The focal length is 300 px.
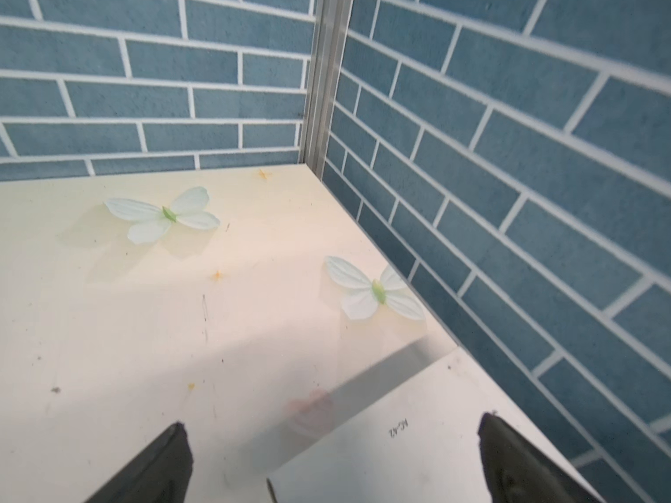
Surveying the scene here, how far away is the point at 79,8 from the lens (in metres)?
0.284

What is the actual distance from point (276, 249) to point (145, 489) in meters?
0.257

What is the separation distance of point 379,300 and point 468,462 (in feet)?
0.502

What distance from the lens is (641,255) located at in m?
0.194

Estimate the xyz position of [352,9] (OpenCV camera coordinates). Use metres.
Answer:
(0.020, -0.283, 0.383)

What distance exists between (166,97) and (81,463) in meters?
0.357

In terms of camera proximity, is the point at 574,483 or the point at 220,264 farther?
the point at 220,264

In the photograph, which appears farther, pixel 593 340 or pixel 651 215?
pixel 593 340

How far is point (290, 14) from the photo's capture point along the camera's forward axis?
1.253ft

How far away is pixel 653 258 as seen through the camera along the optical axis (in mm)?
190

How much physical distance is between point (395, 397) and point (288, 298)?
13.1cm

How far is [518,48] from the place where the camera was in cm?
23.3

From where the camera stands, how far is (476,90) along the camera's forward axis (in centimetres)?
26.6

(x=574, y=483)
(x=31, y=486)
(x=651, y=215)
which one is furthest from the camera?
(x=651, y=215)

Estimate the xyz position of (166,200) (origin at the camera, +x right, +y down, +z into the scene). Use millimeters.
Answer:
(-197, -54, 342)

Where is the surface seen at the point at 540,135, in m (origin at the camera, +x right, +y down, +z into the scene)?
(0.154, -0.081, 0.230)

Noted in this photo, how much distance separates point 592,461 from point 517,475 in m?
0.262

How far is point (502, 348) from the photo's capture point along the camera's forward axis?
0.291 meters

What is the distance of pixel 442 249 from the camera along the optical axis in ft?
1.084

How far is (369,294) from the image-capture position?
1.001 feet

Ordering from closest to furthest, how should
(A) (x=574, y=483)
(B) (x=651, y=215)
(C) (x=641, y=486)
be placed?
(A) (x=574, y=483), (B) (x=651, y=215), (C) (x=641, y=486)

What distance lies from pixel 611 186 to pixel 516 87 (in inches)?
3.78

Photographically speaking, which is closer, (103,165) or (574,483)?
(574,483)
